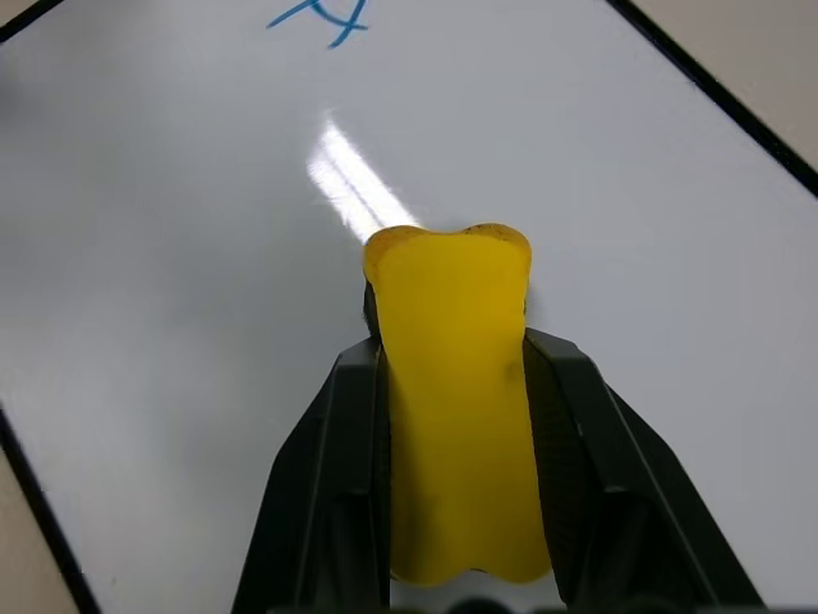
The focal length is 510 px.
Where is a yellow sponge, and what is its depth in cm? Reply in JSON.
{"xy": [450, 291], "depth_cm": 9.6}
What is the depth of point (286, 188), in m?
0.14
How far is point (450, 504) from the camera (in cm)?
8.7
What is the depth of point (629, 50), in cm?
14.2
